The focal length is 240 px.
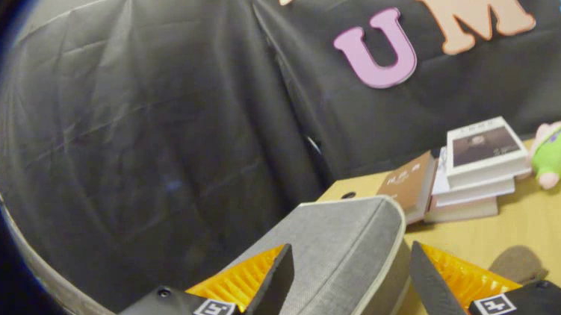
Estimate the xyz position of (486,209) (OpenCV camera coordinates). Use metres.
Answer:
(0.364, 0.116, 0.319)

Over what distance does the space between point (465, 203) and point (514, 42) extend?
2.020 ft

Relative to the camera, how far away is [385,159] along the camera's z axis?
928 millimetres

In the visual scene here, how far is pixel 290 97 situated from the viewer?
1.098m

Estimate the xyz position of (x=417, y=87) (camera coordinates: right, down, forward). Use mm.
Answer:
(461, -285, 718)

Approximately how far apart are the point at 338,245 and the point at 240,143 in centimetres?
75.3

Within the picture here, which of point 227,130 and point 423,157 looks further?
point 227,130

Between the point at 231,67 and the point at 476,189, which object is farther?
the point at 231,67

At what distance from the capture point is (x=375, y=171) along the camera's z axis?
3.189 feet

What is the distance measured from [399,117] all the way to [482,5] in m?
0.576

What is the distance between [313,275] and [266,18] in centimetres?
122.5

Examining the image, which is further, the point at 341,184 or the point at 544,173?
the point at 341,184

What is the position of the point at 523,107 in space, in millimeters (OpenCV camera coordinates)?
(736, -185, 466)

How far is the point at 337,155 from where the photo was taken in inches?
41.74

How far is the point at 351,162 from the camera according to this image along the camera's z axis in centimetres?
105.0

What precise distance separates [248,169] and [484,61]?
0.946 meters

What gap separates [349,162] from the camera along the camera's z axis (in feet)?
3.463

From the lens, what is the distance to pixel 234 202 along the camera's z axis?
0.888 meters

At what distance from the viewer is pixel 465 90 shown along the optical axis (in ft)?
1.959

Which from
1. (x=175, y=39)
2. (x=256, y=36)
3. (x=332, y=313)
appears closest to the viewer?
(x=332, y=313)

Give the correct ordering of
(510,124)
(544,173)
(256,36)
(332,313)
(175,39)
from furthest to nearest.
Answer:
1. (256,36)
2. (175,39)
3. (510,124)
4. (544,173)
5. (332,313)

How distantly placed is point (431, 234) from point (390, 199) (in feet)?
0.599

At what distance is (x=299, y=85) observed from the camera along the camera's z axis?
102.9 cm
